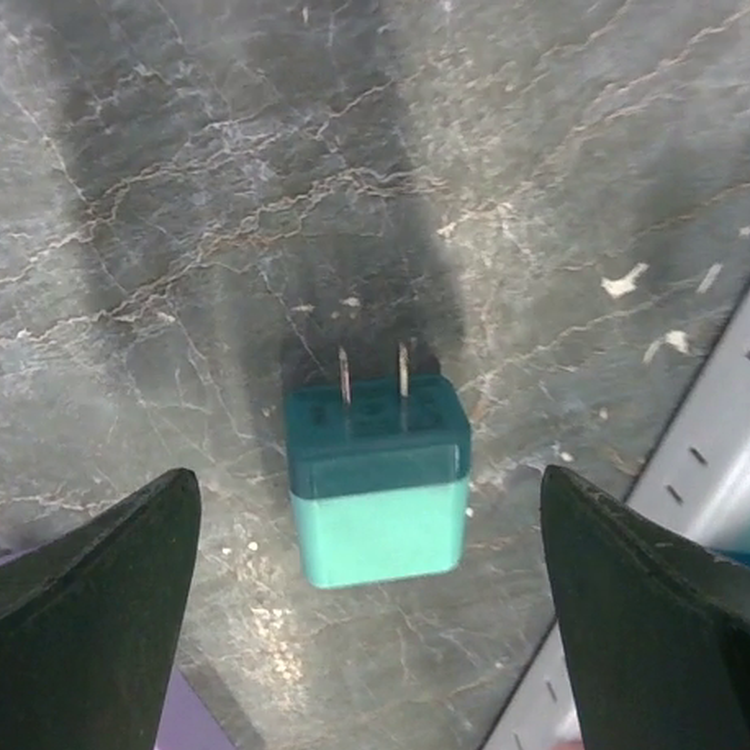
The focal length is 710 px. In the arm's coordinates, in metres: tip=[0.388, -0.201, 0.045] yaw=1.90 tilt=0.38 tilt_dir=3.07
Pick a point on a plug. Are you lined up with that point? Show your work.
Plug: pixel (377, 429)
Where the gripper would land: (364, 472)
Offset right in the picture: about 0.004 m
Offset up in the picture: about 0.007 m
Picture right, in the arm's axes = (cos(yaw), sin(yaw)) = (cos(1.90), sin(1.90)) = (-0.323, 0.946)
Picture up, in the arm's axes = (-sin(yaw), cos(yaw)) = (-0.946, -0.323)
Move = offset right * picture right + offset up * picture up = 0.004 * (-0.323, 0.946) + 0.007 * (-0.946, -0.323) = (-0.008, 0.002) m
New position = tip + move = (0.388, -0.201) + (-0.008, 0.002) = (0.380, -0.199) m
Length of the move = sqrt((-0.008)^2 + 0.002^2) = 0.008 m
Lined up (within 0.02 m)? 0.008 < 0.02, so yes
